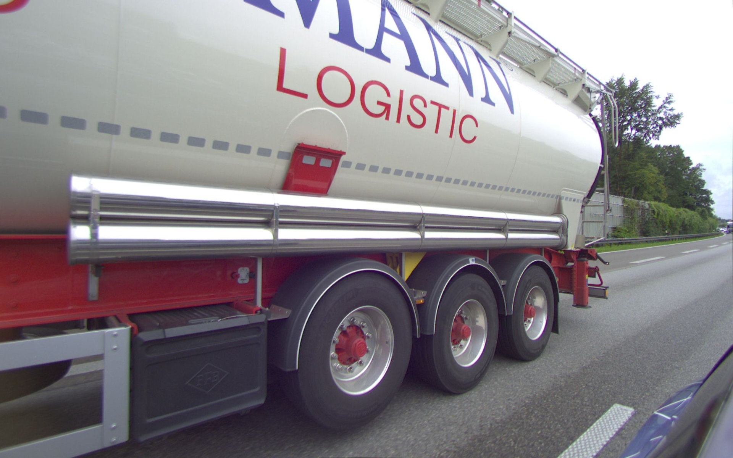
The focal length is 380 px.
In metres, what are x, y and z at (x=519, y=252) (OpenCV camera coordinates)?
(1.87, 0.31, 4.47)

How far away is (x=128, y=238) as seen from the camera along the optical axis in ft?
7.01

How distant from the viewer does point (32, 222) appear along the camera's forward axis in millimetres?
1923

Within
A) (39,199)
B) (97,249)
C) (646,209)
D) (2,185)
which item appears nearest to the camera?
(2,185)

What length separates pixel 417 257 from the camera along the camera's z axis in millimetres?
3666

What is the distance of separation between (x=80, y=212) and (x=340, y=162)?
151 centimetres

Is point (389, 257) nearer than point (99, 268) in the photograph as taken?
No

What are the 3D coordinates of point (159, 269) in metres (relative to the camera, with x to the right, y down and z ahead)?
(-1.20, 0.25, 2.24)

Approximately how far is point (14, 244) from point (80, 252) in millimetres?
261

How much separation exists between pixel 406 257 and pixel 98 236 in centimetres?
247

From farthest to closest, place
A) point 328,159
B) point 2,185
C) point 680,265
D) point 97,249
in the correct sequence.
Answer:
point 680,265, point 328,159, point 97,249, point 2,185

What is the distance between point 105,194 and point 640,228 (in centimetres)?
4745

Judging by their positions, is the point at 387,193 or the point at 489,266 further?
the point at 489,266

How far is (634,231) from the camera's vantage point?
3688cm

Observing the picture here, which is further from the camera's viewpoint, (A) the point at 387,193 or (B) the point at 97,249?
(A) the point at 387,193

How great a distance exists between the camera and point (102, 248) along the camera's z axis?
6.76 feet

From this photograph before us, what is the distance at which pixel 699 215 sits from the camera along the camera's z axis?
202 feet

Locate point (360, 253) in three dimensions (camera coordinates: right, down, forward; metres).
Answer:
(-0.01, 0.22, 2.97)

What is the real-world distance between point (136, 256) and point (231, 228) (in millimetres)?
1829

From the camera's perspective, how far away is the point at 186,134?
1.92 m

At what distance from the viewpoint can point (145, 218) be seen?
7.28 ft

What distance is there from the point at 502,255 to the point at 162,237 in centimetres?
338

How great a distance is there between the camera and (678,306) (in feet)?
23.6
